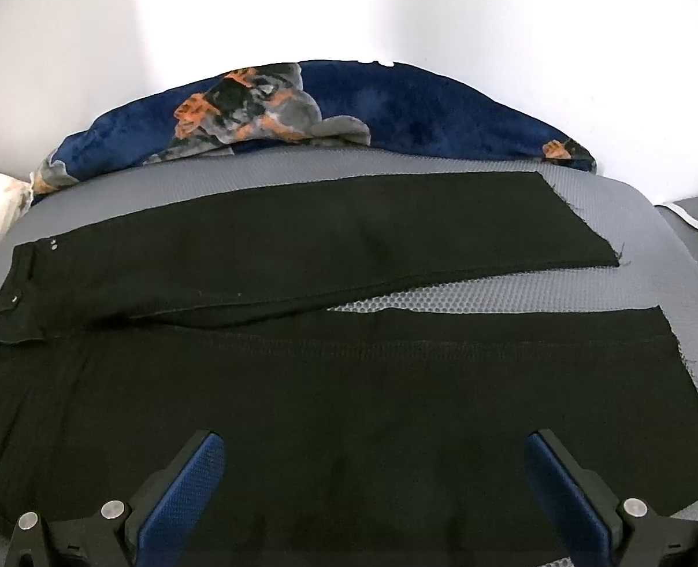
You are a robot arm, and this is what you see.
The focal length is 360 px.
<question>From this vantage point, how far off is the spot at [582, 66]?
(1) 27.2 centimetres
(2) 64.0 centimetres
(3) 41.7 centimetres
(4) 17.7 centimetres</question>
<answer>3</answer>
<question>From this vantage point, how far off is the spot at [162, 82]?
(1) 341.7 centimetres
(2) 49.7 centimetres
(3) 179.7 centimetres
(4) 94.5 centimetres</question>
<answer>2</answer>
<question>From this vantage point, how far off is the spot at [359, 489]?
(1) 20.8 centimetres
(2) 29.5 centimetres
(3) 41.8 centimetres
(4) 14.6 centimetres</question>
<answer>4</answer>
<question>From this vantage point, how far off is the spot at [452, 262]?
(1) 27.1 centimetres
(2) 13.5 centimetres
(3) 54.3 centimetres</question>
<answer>1</answer>
